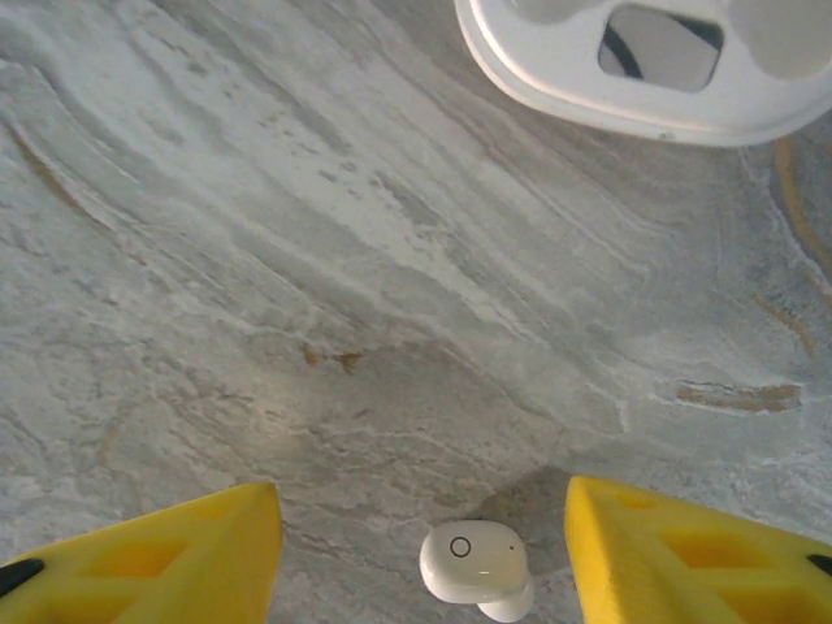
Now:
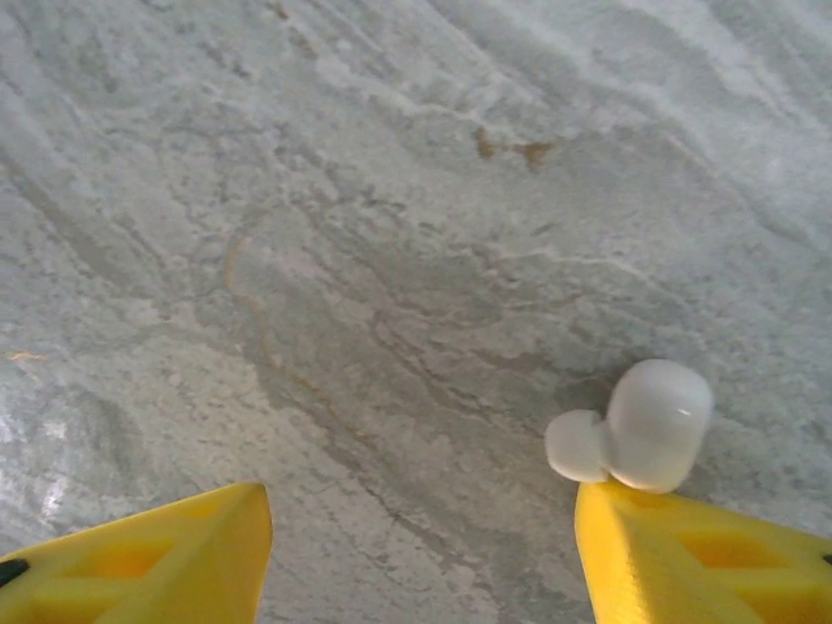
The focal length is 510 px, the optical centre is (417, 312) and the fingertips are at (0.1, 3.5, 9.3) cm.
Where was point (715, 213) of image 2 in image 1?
[485, 399]
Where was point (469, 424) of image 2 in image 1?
[322, 561]
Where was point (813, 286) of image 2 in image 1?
[560, 446]
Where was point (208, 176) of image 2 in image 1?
[85, 377]
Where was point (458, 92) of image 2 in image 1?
[285, 318]
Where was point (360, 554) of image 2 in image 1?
out of view
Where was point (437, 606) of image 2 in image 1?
out of view
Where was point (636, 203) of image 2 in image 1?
[428, 393]
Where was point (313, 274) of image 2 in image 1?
[181, 451]
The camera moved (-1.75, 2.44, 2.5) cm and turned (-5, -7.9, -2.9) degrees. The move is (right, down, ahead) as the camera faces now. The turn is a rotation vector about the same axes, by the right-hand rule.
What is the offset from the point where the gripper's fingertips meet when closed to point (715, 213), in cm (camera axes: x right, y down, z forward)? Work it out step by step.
Match in image 1: (485, 399)
Lens distortion: small
Without the rotation = (485, 399) rotated by (5, 7.9, 2.9) degrees = (554, 361)
Parallax in x = 554 − 715 = -161 px
Pixels from centre = 554 − 417 = 137 px
Depth = (focal length × move right − pixels from centre × move ahead) / parallax = (510 × (-1.75) − 137 × 2.5) / (-161) = (-892.5 − 342.5) / (-161) = -1235 / (-161) = 7.7 cm
Right of the camera = (x − centre x) × depth / focal length = (715 − 417) × 7.7 / 510 = 4.5 cm
Down from the camera = (y − centre y) × depth / focal length = (213 − 312) × 7.7 / 510 = -1.5 cm
Offset = (right, down, depth) − fingertips = (4.5, -1.5, 7.7) − (0.1, 3.5, 9.3) = (4.4, -5.0, -1.6) cm
Between the fingers? no
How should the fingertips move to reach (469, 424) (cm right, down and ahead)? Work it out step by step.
Match in image 1: (322, 561)
Lens distortion: small
Without the rotation = (322, 561) rotated by (5, 7.9, 2.9) degrees = (385, 501)
Parallax in x = 385 − 469 = -84 px
Pixels from centre = 385 − 417 = -32 px
Depth = (focal length × move right − pixels from centre × move ahead) / parallax = (510 × (-1.75) − (-32) × 2.5) / (-84) = (-892.5 − (-80)) / (-84) = -812.5 / (-84) = 9.7 cm
Right of the camera = (x − centre x) × depth / focal length = (469 − 417) × 9.7 / 510 = 1.0 cm
Down from the camera = (y − centre y) × depth / focal length = (424 − 312) × 9.7 / 510 = 2.1 cm
Offset = (right, down, depth) − fingertips = (1.0, 2.1, 9.7) − (0.1, 3.5, 9.3) = (0.9, -1.4, 0.4) cm
Between the fingers? maybe
